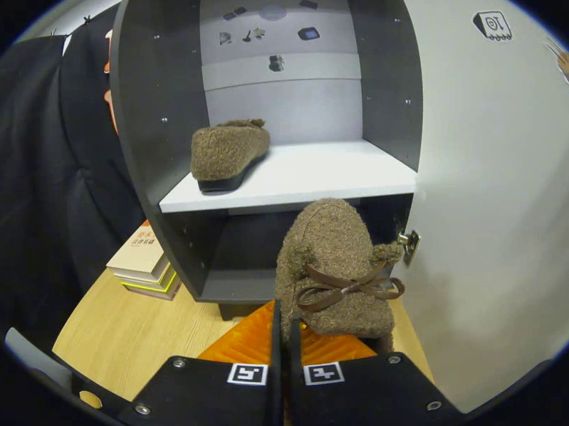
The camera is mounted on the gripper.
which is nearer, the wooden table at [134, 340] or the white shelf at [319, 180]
I'd say the white shelf.
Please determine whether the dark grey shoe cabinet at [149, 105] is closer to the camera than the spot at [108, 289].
Yes.
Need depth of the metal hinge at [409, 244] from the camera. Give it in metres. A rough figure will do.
About 0.27 metres.
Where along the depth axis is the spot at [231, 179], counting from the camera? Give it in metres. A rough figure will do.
0.26 metres or so.
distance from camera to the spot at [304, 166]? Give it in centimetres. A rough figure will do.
About 33 centimetres from the camera.
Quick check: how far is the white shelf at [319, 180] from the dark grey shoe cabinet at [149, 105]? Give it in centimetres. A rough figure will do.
Straight line: 25 centimetres.
